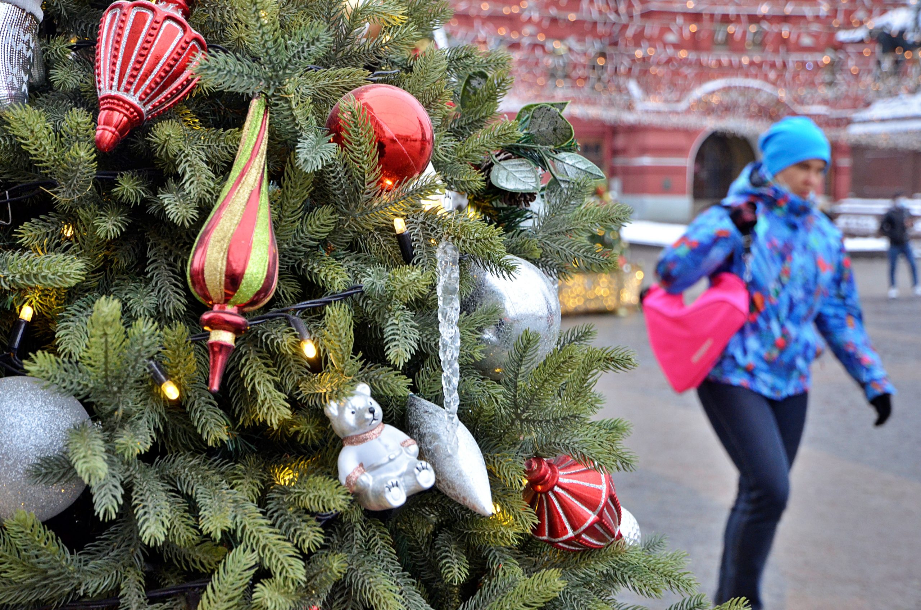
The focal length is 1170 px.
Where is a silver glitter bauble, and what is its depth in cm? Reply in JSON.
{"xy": [517, 312], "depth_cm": 87.1}
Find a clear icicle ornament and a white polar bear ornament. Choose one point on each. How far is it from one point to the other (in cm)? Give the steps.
Clear icicle ornament: pixel (449, 330), depth ≈ 74.6 cm
White polar bear ornament: pixel (376, 453), depth ≈ 72.8 cm
Gap in the image plane ≈ 8.9 cm
Depth gap = 74.6 - 72.8 = 1.8 cm
Straight-line distance = √(gap in the image plane² + depth gap²) = √(8.9² + 1.8²) = 9.1 cm
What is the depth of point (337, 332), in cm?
72.1
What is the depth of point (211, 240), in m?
0.692
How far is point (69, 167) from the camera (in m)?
0.725
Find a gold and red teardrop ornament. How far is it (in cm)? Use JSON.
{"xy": [237, 245], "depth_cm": 69.1}
